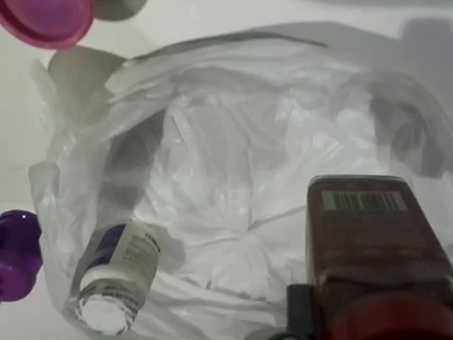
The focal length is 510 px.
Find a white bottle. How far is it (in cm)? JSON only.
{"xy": [119, 277], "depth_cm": 34.2}
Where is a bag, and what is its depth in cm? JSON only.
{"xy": [224, 117], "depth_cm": 32.8}
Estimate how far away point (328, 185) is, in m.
0.214
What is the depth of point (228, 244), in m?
0.407
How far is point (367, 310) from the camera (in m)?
0.140
